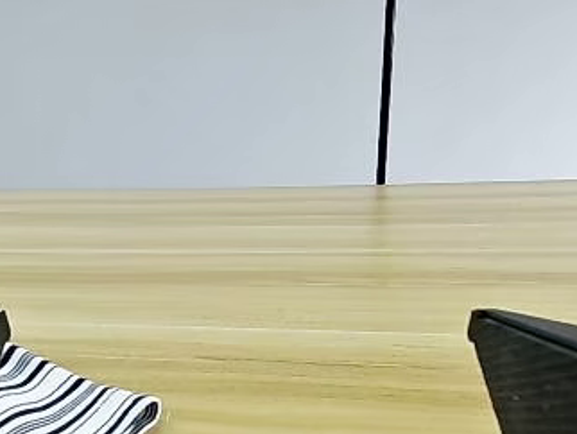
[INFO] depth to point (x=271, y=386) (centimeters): 25
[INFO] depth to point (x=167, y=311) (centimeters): 34
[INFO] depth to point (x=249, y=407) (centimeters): 23
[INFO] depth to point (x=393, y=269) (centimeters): 42
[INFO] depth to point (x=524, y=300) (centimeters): 35
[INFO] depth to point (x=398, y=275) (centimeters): 40
